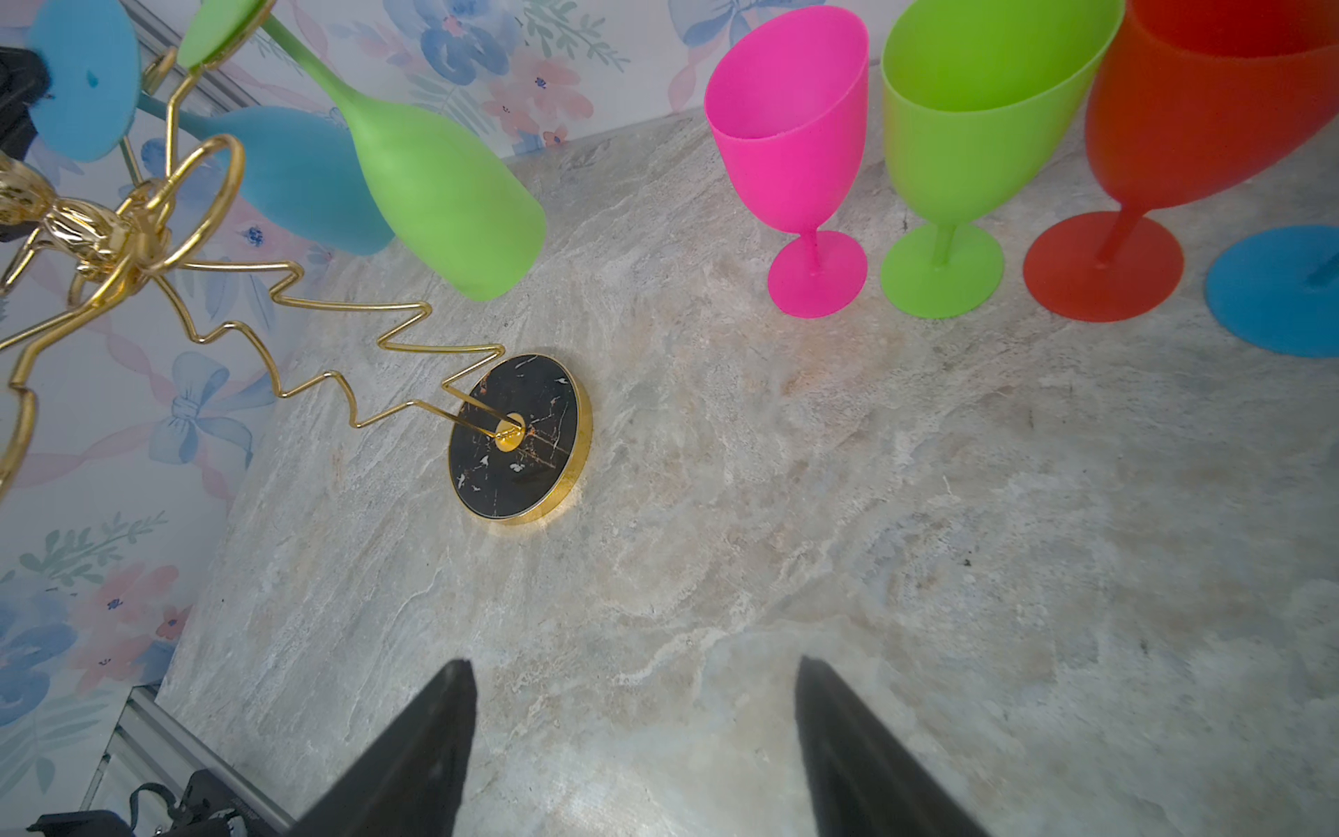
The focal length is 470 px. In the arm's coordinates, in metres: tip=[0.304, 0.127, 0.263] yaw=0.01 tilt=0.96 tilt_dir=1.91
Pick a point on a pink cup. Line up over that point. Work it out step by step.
Pink cup: pixel (788, 88)
Spot straight below the gripper: (790, 652)
Offset right in the image ≈ 0.058 m
Offset up in the image ≈ 0.287 m
Image right, in the arm's axes = (cos(yaw), sin(yaw)) = (cos(0.01), sin(0.01)) = (1.000, 0.010)
Image up, in the arm's axes = (-sin(yaw), cos(yaw)) = (-0.010, 1.000)
Move = offset right * image right + offset up * image up = 0.058 * (1.000, 0.010) + 0.287 * (-0.010, 1.000) = (0.055, 0.288) m
New position = tip + move = (0.304, 0.127) + (0.055, 0.288) = (0.359, 0.415) m
Distance to move = sqrt(0.055^2 + 0.288^2) = 0.293 m
Lined up before the move (within 0.02 m)? 0.293 >= 0.02, so no
